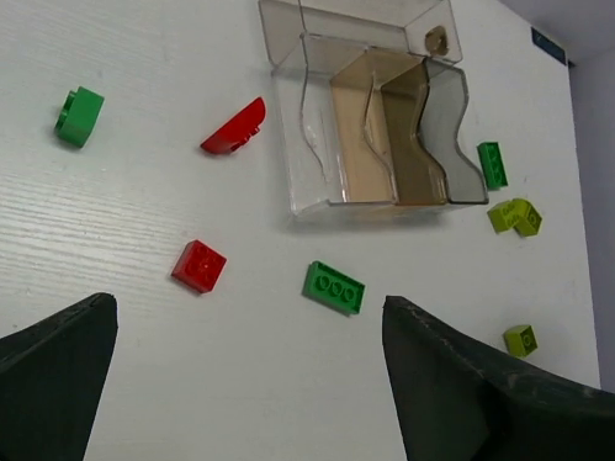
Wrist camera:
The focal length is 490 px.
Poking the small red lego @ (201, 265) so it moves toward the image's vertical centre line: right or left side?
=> left
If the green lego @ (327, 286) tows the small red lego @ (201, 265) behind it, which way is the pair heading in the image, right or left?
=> right
